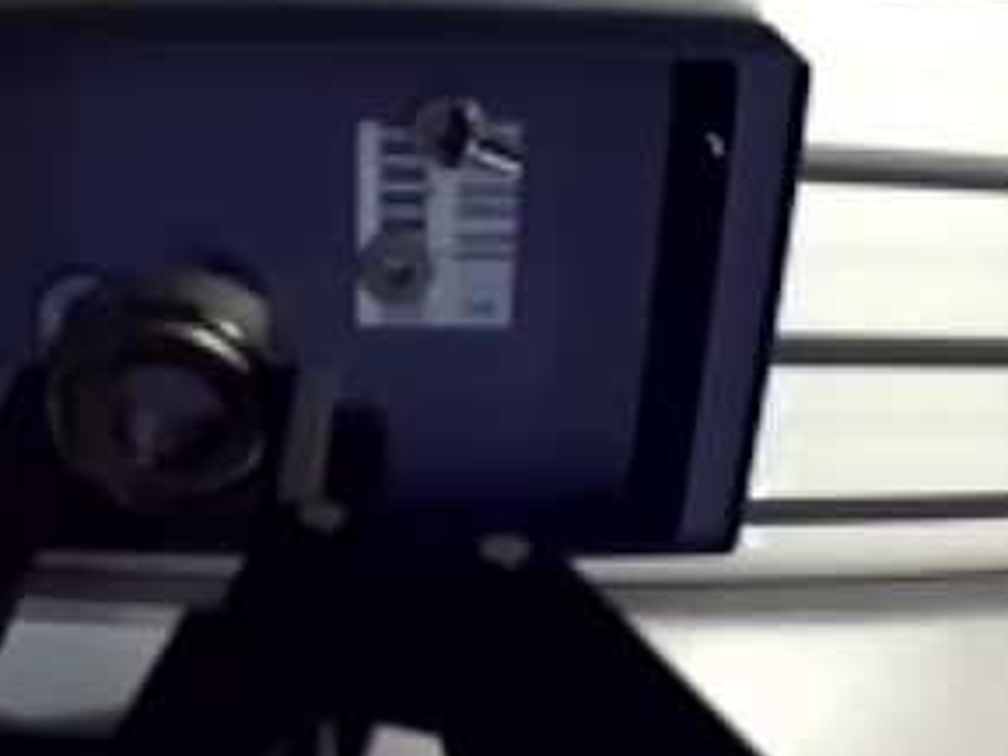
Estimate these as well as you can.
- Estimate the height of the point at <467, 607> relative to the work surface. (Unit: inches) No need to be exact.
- 7 in.
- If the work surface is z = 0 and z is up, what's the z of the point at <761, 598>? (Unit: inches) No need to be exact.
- 0 in.
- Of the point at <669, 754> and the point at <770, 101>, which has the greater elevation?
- The point at <669, 754>.
